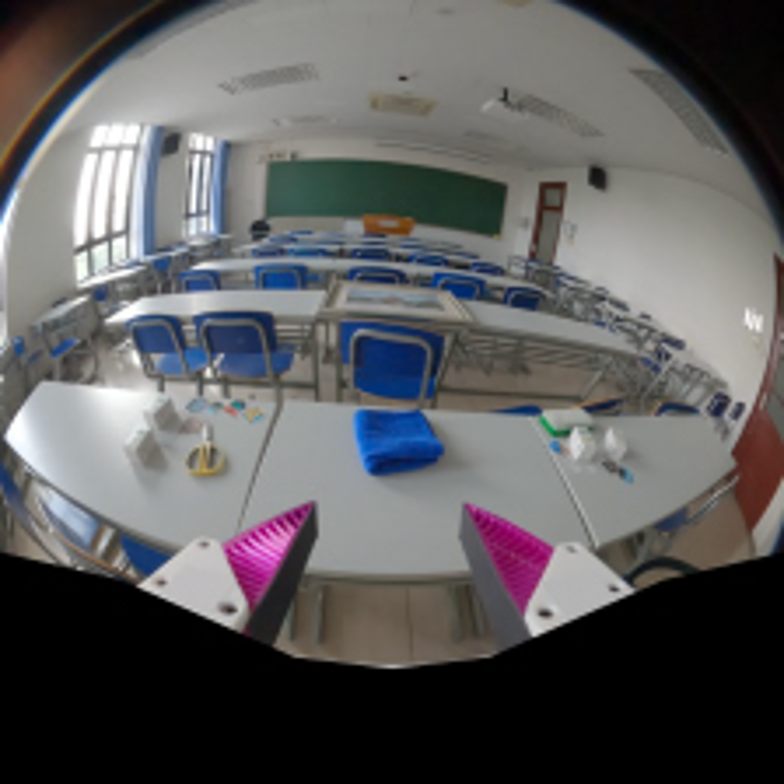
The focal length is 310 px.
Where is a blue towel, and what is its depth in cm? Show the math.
Location: (390, 442)
Opposite edges: (358, 442), (439, 442)
Size in pixels = 439 - 358 = 81 px
Physical size: about 14.9 cm
Depth = focal length * physical size / size in pixels = 310 * 14.9 / 81 = 57.0 cm
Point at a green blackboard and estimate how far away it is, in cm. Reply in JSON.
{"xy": [299, 190], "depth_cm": 543.4}
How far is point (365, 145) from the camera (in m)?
5.03
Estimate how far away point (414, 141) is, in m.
4.97
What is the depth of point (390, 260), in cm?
282.2
